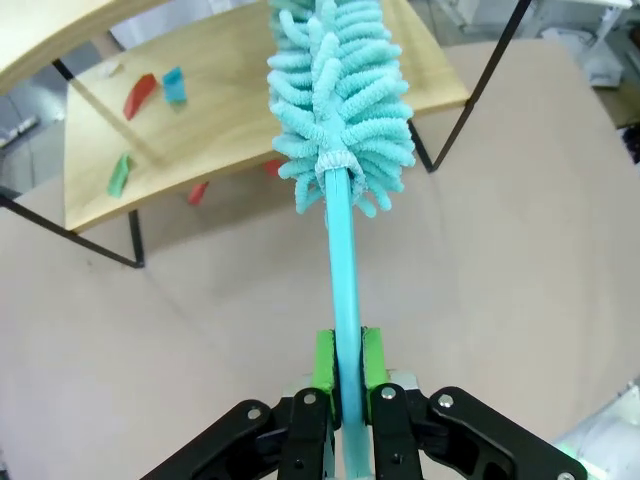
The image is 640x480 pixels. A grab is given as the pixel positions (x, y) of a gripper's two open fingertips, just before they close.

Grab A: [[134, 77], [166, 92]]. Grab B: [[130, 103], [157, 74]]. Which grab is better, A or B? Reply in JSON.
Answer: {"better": "A", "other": "slips"}

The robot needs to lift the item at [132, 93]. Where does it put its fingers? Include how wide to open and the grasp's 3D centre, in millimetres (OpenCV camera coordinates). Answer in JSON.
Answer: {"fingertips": [[127, 90], [151, 99]], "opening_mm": 38, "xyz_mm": [-182, -149, 304]}

